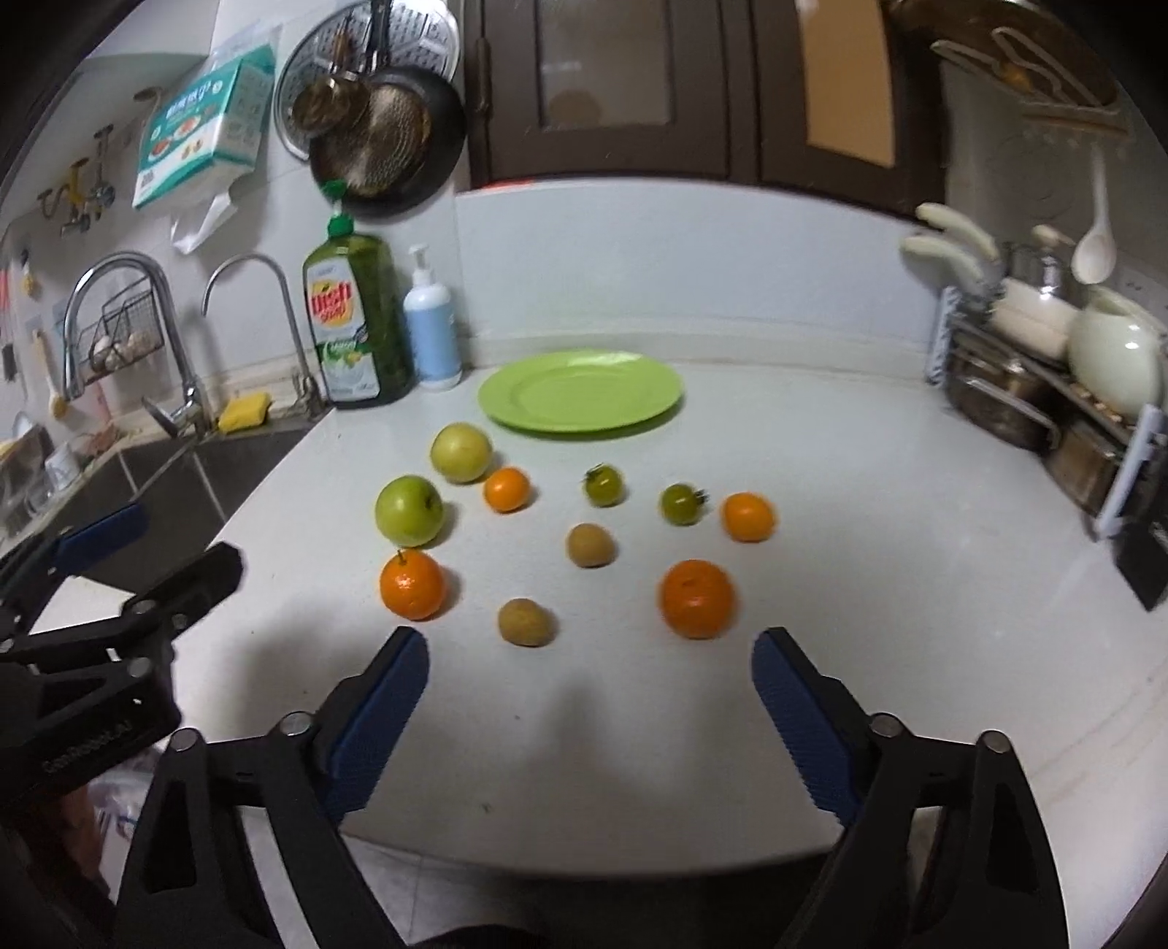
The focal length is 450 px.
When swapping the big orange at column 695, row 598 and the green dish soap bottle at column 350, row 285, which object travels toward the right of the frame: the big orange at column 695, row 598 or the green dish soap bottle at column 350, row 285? the green dish soap bottle
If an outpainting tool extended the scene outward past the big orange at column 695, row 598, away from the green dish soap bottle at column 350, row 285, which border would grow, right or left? right
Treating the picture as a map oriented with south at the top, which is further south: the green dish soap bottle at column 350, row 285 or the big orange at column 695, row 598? the green dish soap bottle
